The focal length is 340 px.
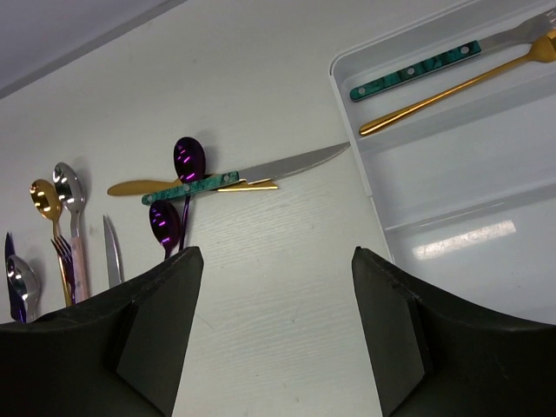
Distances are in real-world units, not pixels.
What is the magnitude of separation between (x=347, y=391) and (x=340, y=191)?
177 mm

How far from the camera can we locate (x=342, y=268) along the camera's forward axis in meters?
0.313

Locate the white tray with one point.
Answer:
[360, 156]

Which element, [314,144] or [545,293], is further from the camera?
[314,144]

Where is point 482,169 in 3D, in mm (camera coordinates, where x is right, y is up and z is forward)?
(175, 31, 286)

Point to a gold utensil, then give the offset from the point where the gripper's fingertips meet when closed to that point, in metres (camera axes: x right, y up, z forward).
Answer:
(140, 186), offset (-0.159, 0.045, 0.253)

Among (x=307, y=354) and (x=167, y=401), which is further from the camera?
(x=307, y=354)

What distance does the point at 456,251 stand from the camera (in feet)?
0.924

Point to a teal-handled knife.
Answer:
(235, 178)

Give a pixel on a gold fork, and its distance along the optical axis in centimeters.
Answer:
[452, 91], 29.8 centimeters

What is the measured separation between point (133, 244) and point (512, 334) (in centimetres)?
40.0

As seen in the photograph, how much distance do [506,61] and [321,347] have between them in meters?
0.298

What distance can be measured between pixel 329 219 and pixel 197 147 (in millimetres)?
156

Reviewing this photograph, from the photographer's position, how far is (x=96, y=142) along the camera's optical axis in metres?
0.440

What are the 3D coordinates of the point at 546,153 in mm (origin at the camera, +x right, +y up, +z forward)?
(218, 43, 272)

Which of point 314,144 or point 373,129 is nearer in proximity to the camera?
point 373,129

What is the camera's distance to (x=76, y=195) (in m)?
0.417

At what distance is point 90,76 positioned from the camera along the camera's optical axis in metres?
0.467

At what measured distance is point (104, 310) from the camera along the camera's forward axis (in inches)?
3.11

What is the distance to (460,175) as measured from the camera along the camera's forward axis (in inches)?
11.43

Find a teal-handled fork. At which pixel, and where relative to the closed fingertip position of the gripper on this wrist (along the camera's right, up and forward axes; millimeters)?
[417,70], offset (129, 144, 158)

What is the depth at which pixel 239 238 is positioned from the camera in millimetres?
351
